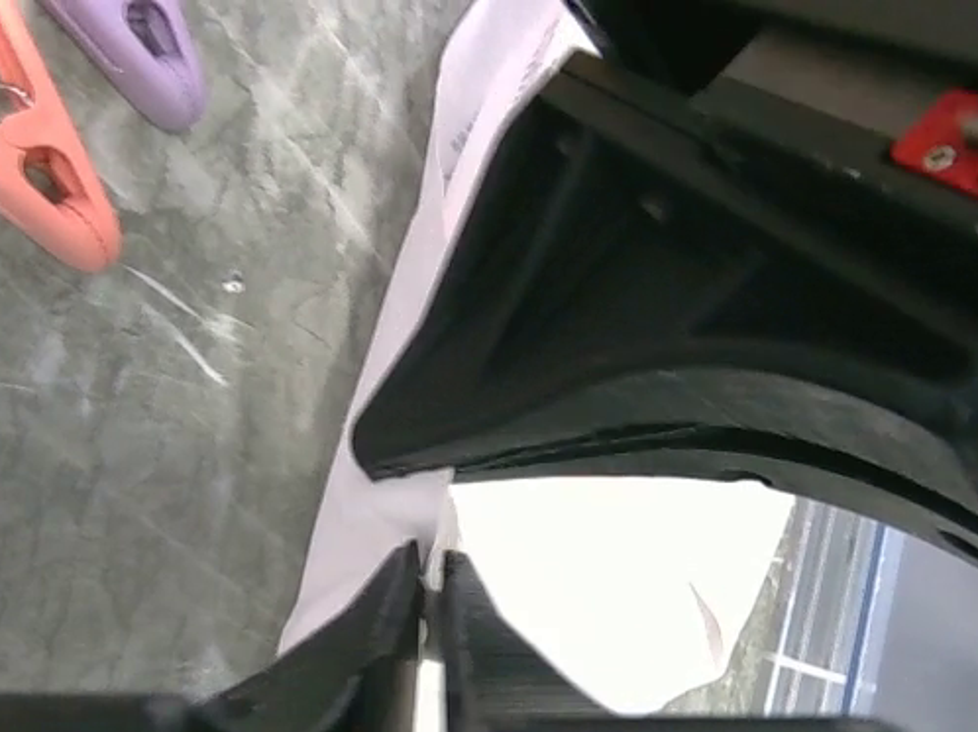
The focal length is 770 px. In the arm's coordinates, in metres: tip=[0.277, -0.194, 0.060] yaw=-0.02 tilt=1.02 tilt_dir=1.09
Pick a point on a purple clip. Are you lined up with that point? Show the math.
Purple clip: at (136, 40)
Going straight down, the gripper lands at: (339, 548)
Error right in the image ~ -0.048 m
Error up in the image ~ 0.101 m
Image right, in the arm's axes = (cos(yaw), sin(yaw)) = (cos(-0.02), sin(-0.02)) = (1.000, -0.020)
Image up, in the arm's axes = (-sin(yaw), cos(yaw)) = (0.020, 1.000)
Move = error right * image right + error up * image up = -0.048 * (1.000, -0.020) + 0.101 * (0.020, 1.000) = (-0.046, 0.102) m
Goal = tip + move = (0.277, -0.194) + (-0.046, 0.102) = (0.231, -0.092) m
Distance to move = sqrt((-0.046)**2 + 0.102**2) = 0.112 m
Lined up (within 0.02 m)? 0.112 >= 0.02, so no
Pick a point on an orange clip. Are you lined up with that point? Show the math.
Orange clip: at (75, 226)
Going straight down, the gripper lands at: (339, 548)
Error right in the image ~ -0.058 m
Error up in the image ~ 0.064 m
Image right, in the arm's axes = (cos(yaw), sin(yaw)) = (cos(-0.02), sin(-0.02)) = (1.000, -0.020)
Image up, in the arm's axes = (-sin(yaw), cos(yaw)) = (0.020, 1.000)
Move = error right * image right + error up * image up = -0.058 * (1.000, -0.020) + 0.064 * (0.020, 1.000) = (-0.057, 0.065) m
Goal = tip + move = (0.277, -0.194) + (-0.057, 0.065) = (0.220, -0.129) m
Distance to move = sqrt((-0.057)**2 + 0.065**2) = 0.086 m
Lined up (within 0.02 m)? 0.086 >= 0.02, so no
